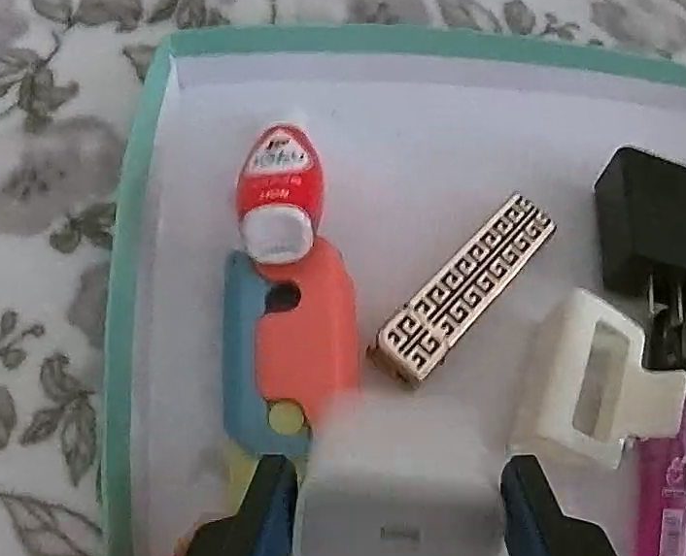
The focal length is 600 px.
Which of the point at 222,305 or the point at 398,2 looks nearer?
the point at 222,305

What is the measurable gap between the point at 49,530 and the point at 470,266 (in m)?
0.170

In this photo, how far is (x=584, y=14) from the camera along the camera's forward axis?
0.290 meters

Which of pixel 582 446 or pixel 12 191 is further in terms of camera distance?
pixel 12 191

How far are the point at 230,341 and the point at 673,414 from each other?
144mm

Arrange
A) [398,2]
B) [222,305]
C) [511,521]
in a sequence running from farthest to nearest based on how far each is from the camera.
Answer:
[398,2] > [222,305] > [511,521]

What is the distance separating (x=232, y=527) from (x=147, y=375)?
10.9 cm

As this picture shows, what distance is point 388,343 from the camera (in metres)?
0.184

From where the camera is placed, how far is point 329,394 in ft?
0.561

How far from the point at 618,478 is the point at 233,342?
5.46 inches

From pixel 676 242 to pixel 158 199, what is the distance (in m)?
0.193

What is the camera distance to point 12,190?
0.735ft

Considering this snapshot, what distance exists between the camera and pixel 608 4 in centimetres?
29.7

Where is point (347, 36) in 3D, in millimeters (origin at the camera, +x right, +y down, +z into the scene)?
(0, -98, 229)

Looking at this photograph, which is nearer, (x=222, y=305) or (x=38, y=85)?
(x=222, y=305)

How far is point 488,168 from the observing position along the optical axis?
0.236m

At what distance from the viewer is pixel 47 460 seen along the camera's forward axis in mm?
182

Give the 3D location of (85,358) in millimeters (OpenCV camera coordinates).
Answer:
(-92, 27, 198)

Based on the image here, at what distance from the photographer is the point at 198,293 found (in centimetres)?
20.7

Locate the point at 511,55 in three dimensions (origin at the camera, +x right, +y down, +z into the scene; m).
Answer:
(0.071, -0.097, 0.239)

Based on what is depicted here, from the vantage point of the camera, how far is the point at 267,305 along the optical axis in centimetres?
18.4

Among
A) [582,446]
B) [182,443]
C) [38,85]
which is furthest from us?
[38,85]

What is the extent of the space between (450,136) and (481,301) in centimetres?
8.2
